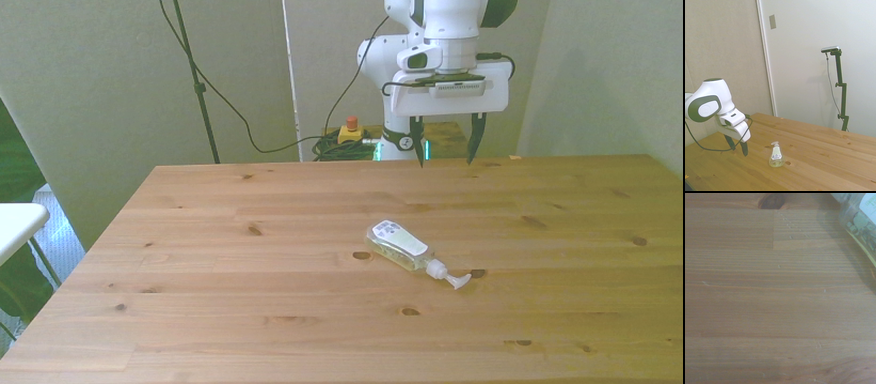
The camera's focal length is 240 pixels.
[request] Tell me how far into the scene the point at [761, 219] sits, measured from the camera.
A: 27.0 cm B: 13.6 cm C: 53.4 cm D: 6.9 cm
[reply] A
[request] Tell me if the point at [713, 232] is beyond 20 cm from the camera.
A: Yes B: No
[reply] A
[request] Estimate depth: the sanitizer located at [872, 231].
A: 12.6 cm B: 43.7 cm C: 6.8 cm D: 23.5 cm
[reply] D
